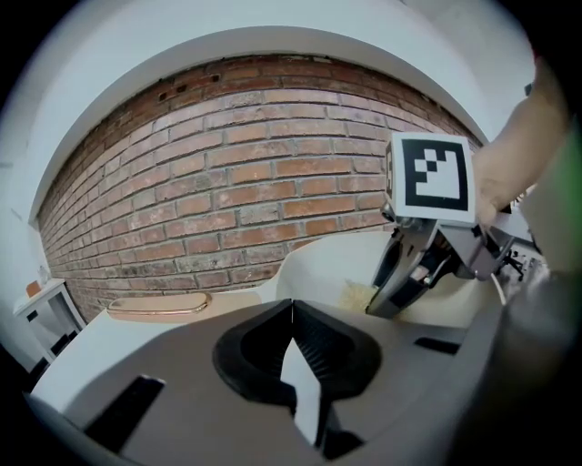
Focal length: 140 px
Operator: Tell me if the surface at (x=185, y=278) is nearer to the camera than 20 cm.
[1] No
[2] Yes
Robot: 1
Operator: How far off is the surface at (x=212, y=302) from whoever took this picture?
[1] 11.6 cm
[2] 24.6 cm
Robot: 1
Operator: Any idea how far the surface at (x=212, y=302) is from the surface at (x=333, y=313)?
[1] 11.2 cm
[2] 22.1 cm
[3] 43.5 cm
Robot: 1
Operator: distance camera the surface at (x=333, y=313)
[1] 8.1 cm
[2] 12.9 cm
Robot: 1
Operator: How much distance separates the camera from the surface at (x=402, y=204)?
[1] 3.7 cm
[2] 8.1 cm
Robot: 2
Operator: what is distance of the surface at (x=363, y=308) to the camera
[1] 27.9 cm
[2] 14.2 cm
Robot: 2
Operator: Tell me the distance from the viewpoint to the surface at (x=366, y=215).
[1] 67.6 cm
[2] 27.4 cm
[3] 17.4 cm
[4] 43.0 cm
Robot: 4
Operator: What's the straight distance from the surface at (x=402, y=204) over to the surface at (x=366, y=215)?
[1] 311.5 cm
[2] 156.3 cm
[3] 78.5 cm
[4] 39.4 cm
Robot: 4
